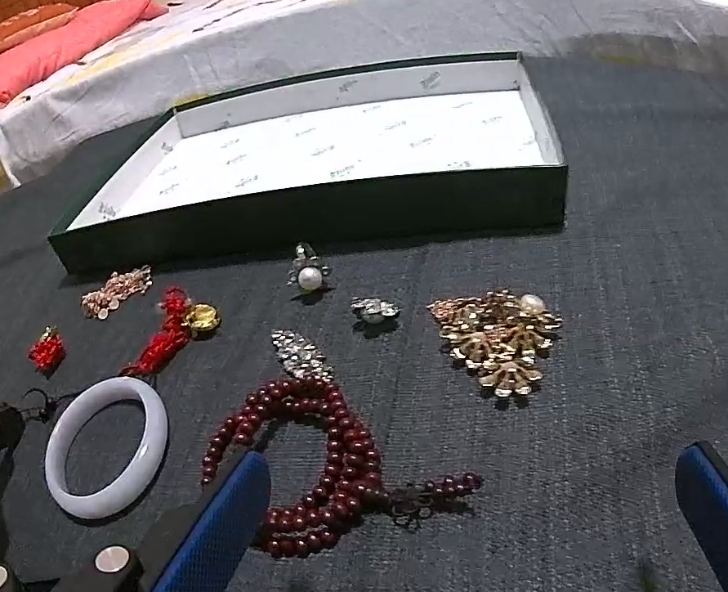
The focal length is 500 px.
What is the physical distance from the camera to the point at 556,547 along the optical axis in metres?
0.13

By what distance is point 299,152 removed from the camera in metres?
0.37

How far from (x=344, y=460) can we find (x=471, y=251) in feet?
0.40

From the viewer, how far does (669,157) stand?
0.897ft

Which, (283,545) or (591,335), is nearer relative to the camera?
(283,545)

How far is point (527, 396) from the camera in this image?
171mm

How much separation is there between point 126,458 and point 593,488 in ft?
0.60

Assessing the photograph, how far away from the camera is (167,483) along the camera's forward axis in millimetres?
177

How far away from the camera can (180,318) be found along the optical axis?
23.6cm

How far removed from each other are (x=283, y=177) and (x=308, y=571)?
0.26m

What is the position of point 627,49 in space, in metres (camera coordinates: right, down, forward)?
(0.302, -0.307, 0.494)

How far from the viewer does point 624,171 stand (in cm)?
26.9

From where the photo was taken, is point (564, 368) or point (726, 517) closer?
point (726, 517)

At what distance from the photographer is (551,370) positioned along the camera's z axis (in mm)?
177

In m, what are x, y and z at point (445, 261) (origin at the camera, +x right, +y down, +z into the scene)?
(0.039, -0.017, 0.238)

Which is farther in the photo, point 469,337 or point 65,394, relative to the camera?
point 65,394

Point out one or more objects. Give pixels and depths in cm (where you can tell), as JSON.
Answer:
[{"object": "crystal clip", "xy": [301, 356], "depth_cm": 20.3}, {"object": "bed", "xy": [383, 2], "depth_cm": 54.6}, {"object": "dark red bead bracelet", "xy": [319, 459]}]

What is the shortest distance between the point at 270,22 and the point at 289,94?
0.26 m
